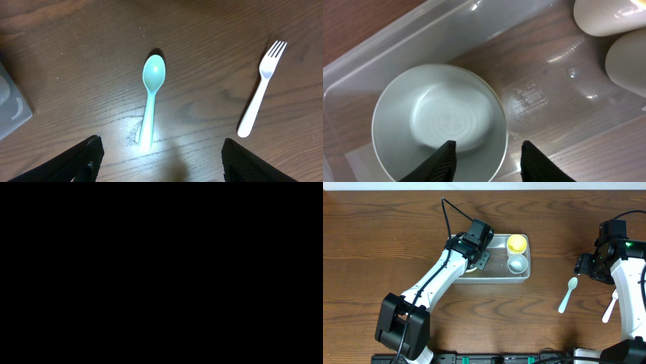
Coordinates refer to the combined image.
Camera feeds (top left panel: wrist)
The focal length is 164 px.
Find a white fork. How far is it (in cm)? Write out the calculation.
Position in the image: (260, 93)
Endpoints: (239, 136), (278, 41)
Span in pixels = √((278 - 239)² + (136 - 41)²) = 103 px
Actual span ≈ 15.8 cm
Depth = focal length · actual span / span in pixels = 164 · 15.8 / 103 = 25.2 cm
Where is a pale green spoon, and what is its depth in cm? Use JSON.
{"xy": [150, 101], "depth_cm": 24.9}
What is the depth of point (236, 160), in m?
0.074
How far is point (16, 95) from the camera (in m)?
0.246
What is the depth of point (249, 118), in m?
0.265
